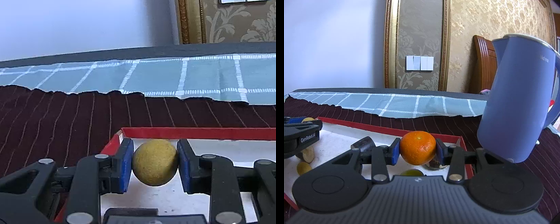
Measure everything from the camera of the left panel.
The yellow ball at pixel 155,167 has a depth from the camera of 5in.
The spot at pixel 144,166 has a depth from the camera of 5in.
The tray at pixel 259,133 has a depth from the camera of 8in.
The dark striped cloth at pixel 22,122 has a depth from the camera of 13in.
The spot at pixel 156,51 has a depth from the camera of 20in.
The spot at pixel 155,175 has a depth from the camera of 5in.
